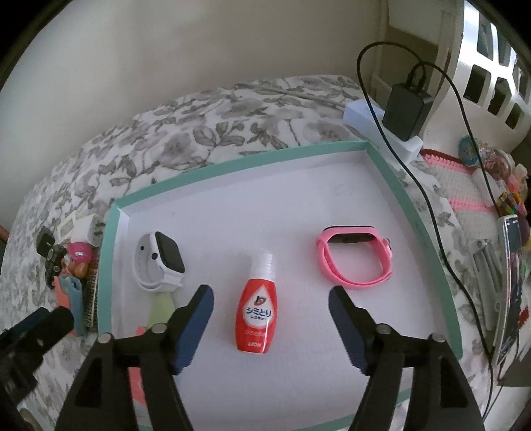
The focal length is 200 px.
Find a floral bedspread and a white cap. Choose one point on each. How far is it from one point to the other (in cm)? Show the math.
Floral bedspread: pixel (201, 129), depth ≈ 24.9 cm
White cap: pixel (262, 268), depth ≈ 14.4 cm
Offset in the image plane ≈ 19.4 cm
Depth offset = 24.9 - 14.4 = 10.5 cm
Straight-line distance = √(offset in the image plane² + depth offset²) = √(19.4² + 10.5²) = 22.1 cm
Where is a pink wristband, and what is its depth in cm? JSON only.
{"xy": [336, 234], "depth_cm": 14.8}
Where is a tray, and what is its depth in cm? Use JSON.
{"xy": [273, 201], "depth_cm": 19.0}
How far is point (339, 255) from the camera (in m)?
0.161
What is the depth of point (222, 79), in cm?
35.6
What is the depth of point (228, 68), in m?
0.334
